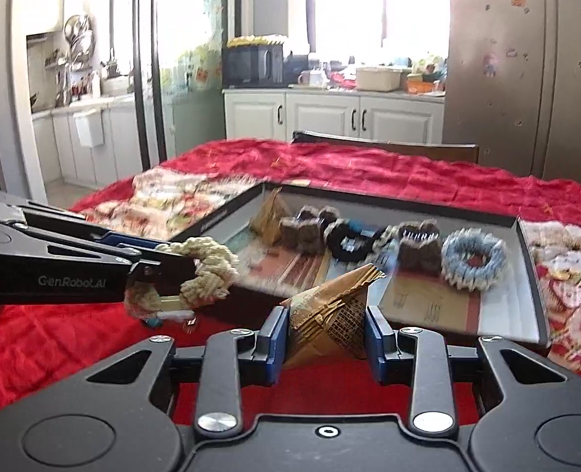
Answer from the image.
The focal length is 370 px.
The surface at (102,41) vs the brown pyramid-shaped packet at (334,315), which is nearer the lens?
The brown pyramid-shaped packet at (334,315)

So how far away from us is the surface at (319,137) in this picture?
0.88 m

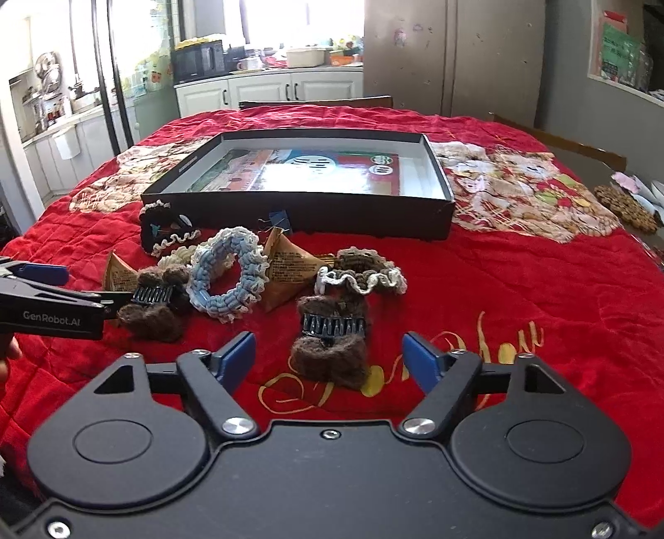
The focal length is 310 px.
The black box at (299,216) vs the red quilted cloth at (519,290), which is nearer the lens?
The red quilted cloth

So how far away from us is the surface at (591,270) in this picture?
0.23 m

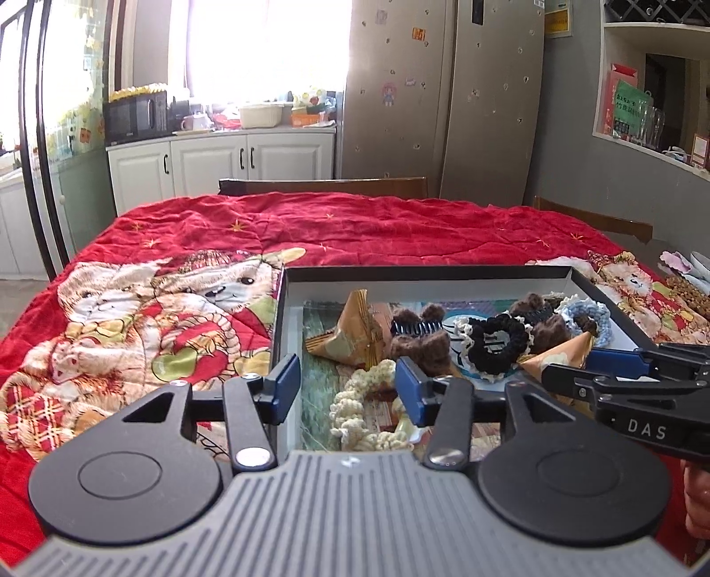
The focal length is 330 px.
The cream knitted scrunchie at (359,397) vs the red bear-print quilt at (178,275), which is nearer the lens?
The cream knitted scrunchie

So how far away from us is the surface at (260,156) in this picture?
1.59 m

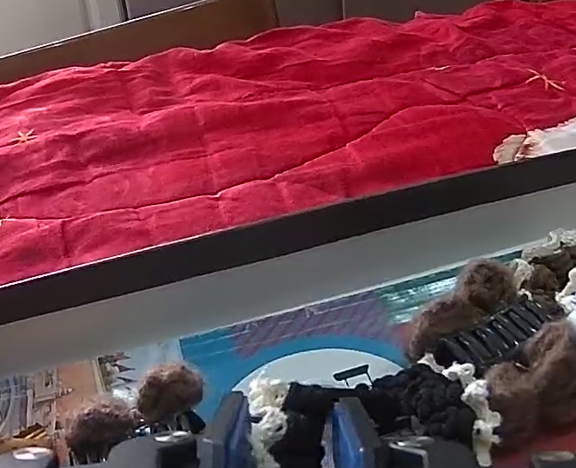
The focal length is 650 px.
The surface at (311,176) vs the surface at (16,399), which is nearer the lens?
The surface at (16,399)

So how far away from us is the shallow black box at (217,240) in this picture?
0.22 m

